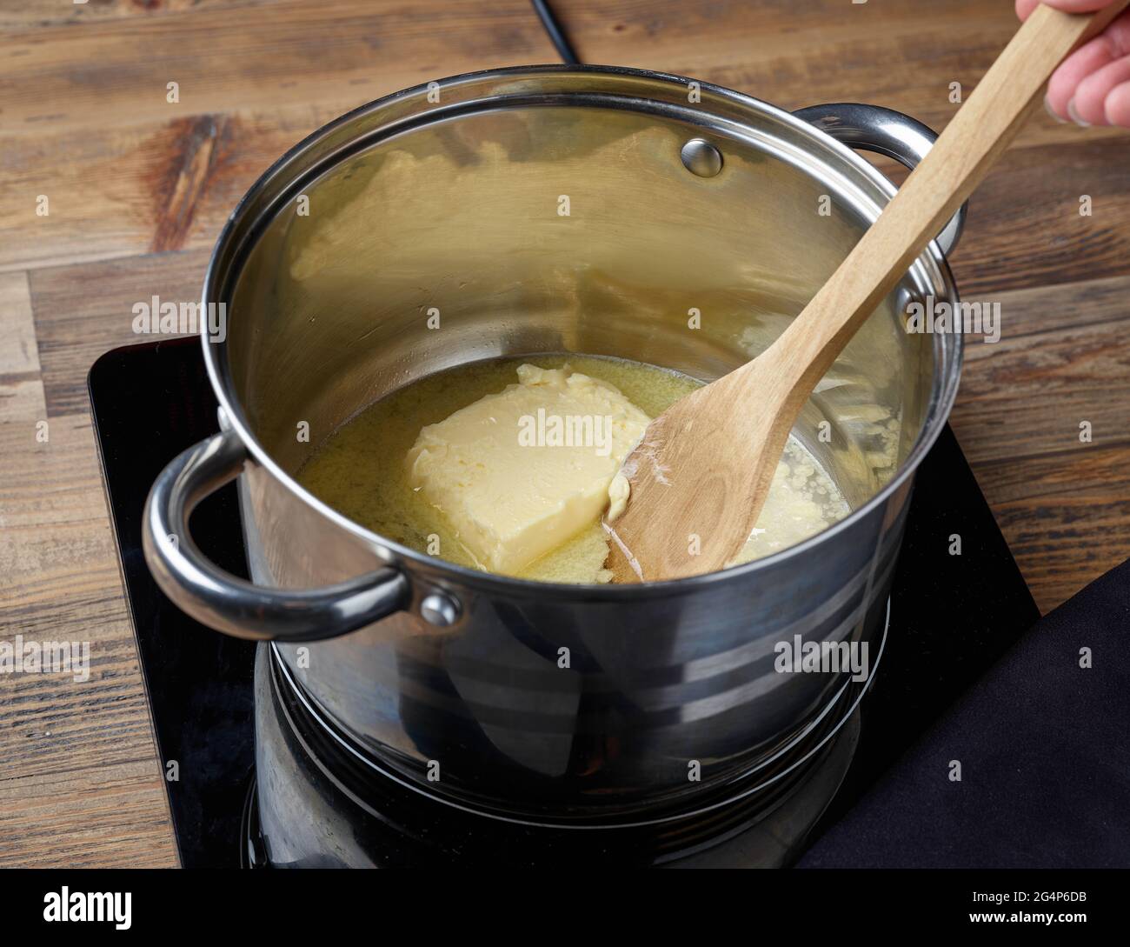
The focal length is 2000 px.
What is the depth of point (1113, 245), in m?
0.83
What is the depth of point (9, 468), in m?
0.74
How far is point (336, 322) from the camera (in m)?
0.74
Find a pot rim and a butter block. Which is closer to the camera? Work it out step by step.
Pot rim: at (511, 583), depth ≈ 53.6 cm
Butter block: at (526, 464), depth ≈ 72.3 cm
Depths: 53.6 < 72.3
Answer: pot rim
